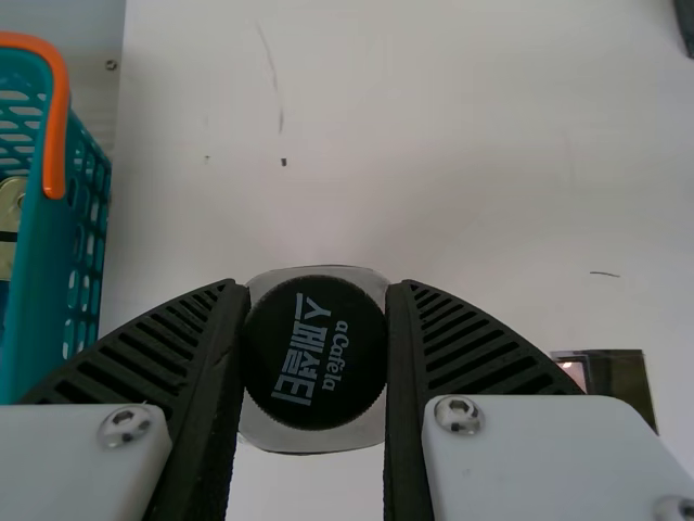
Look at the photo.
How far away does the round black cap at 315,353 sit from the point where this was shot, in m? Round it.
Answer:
Approx. 0.11 m.
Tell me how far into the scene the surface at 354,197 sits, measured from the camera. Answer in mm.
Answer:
Approx. 315 mm.
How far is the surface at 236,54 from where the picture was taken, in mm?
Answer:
Approx. 340 mm.
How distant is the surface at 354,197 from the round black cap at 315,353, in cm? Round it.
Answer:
Approx. 22 cm.
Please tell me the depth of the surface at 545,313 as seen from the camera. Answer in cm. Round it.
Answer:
Approx. 30 cm.
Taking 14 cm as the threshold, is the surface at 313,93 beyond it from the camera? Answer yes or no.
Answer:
Yes.
